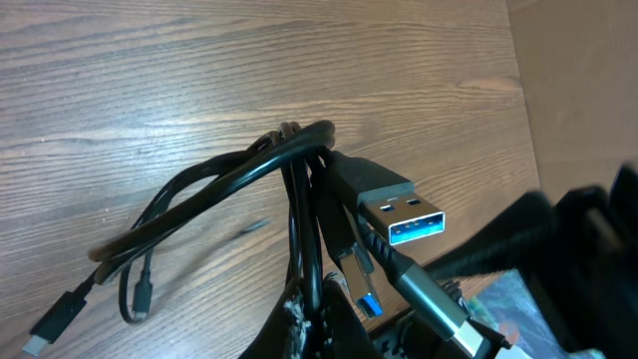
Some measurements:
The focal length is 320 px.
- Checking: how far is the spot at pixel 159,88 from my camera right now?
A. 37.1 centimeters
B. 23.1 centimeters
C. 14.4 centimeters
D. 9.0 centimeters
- A
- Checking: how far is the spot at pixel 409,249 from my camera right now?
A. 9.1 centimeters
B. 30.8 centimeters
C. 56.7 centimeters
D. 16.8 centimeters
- C
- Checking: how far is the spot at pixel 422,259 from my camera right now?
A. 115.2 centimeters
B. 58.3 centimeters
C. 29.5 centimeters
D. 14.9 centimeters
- B
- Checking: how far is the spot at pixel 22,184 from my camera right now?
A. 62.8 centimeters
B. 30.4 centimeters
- B
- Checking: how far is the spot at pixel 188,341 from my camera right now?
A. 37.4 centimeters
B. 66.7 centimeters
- A
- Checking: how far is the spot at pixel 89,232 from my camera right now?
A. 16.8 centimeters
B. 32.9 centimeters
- B
